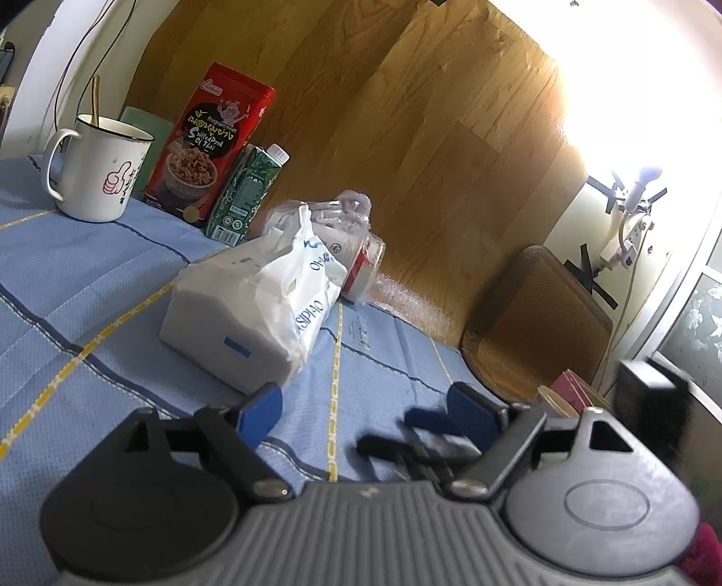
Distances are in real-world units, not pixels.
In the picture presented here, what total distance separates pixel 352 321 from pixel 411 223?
21.9cm

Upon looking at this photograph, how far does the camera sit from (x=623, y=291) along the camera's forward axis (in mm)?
643

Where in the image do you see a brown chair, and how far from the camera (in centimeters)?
(537, 325), 58.4 centimeters

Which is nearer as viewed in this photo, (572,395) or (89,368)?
(89,368)

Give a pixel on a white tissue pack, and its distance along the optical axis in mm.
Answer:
[253,307], 173 mm

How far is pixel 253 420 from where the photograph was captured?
10.6 cm

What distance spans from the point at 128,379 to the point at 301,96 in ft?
1.47

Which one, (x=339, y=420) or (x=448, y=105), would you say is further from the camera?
(x=448, y=105)

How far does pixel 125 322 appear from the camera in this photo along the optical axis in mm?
168

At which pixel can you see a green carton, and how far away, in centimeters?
(248,194), 36.0 centimeters

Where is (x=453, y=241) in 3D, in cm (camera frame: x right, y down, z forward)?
(14.2, -11.5, 54.4)

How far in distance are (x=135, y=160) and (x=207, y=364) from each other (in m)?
0.21

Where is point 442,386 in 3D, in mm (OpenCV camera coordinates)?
(85, 88, 373)

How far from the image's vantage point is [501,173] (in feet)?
1.63

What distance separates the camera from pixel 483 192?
1.673 feet

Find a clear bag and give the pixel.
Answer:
[357,244]

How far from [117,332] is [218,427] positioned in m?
0.13

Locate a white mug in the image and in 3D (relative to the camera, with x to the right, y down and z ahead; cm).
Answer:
(97, 167), at (-23.3, -12.3, 19.8)

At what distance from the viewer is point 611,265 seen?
1.849 ft

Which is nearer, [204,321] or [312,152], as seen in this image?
[204,321]

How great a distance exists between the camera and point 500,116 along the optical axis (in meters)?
0.45

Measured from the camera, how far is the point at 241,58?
0.36m

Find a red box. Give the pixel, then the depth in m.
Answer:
(212, 135), 0.314 m
